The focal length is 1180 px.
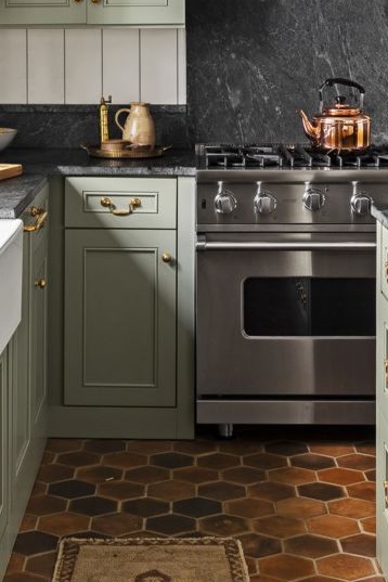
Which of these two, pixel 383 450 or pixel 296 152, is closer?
pixel 383 450

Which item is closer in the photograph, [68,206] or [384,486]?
[384,486]

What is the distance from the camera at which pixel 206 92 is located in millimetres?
4525

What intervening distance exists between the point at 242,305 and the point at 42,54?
1313 millimetres

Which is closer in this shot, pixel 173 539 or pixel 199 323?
pixel 173 539

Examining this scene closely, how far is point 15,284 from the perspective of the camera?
9.45 feet

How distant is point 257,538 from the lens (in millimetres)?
3305

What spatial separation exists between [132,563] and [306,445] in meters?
1.10

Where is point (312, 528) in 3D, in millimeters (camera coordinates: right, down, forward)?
(330, 655, 3371)

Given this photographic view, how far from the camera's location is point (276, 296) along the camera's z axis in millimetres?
4002

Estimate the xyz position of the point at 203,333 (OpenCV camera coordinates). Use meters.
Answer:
(0.03, 0.14, 4.01)

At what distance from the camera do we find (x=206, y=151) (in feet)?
13.9

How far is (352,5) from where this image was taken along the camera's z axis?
448cm

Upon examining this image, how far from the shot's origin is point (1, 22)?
13.6ft

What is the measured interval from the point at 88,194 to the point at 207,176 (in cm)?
41

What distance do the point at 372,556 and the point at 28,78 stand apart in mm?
2285

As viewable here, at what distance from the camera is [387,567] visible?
9.84ft

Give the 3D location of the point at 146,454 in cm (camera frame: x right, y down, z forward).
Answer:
(-16, 54, 398)

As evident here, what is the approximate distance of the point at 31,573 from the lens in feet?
10.1

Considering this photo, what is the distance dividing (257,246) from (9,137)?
1.01 meters

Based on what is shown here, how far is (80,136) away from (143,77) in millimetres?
334
